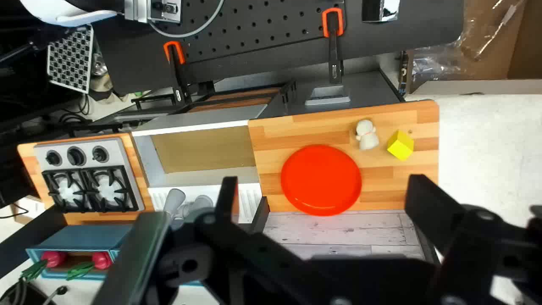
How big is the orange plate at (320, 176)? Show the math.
True size ≈ 18.6 cm
Opposite edges: (281, 180), (361, 180)
Apparent size = 361 - 281 = 80 px
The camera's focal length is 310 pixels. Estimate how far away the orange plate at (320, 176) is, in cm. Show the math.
Distance from the camera = focal length · true size / apparent size = 310 · 18.6 / 80 = 72.1 cm
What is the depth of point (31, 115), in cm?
134.9
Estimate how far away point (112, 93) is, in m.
1.425
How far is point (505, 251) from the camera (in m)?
0.112
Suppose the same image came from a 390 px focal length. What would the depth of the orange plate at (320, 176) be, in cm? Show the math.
Distance from the camera = focal length · true size / apparent size = 390 · 18.6 / 80 = 90.7 cm
